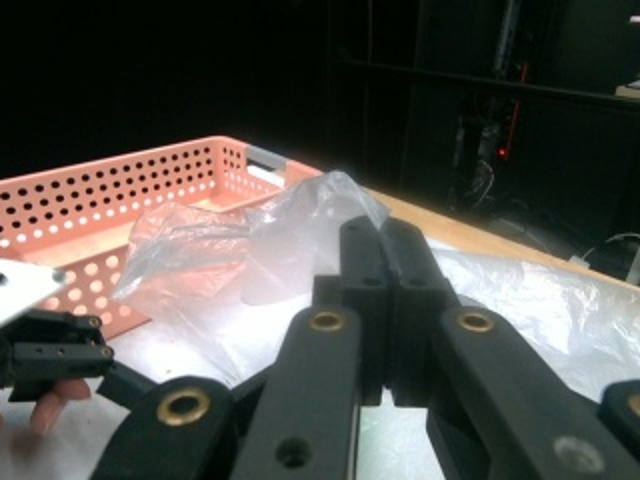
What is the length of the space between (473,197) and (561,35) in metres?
0.752

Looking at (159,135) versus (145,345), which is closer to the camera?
(145,345)

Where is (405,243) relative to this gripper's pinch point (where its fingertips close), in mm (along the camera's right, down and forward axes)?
(5, -6, -15)

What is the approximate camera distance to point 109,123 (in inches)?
42.51

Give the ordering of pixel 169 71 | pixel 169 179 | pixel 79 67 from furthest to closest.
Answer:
pixel 169 71 → pixel 79 67 → pixel 169 179

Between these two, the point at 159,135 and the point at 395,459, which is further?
the point at 159,135

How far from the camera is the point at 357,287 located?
3.15 inches

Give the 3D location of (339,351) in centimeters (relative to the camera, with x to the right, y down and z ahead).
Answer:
(0.3, 1.6, 6.4)

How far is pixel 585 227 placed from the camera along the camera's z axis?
1681 mm

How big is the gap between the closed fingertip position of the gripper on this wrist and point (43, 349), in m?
0.205

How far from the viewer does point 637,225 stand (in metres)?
1.488

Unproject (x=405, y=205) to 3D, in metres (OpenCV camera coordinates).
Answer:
(0.123, -0.050, 0.622)

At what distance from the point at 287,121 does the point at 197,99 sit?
368 mm

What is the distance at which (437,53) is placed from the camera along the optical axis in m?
1.641

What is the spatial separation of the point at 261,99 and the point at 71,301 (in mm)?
1227

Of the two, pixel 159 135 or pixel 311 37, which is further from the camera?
pixel 311 37

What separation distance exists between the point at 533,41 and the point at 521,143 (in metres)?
0.434

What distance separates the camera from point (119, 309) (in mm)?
350

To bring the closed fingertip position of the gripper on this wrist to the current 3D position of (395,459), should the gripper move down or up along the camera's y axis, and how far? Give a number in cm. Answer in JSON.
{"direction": "down", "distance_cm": 12.2}

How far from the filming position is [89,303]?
333 mm

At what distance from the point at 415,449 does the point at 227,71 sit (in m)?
1.268

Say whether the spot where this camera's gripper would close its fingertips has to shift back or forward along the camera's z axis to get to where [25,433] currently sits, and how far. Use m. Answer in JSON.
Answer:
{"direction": "forward", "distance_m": 0.169}

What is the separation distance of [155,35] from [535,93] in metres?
0.940

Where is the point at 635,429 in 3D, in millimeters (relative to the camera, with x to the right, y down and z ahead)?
(38, 23, 51)

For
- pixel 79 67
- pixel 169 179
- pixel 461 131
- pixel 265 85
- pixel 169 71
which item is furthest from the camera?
pixel 461 131

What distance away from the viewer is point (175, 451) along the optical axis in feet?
0.164

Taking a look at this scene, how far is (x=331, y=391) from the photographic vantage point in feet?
0.185
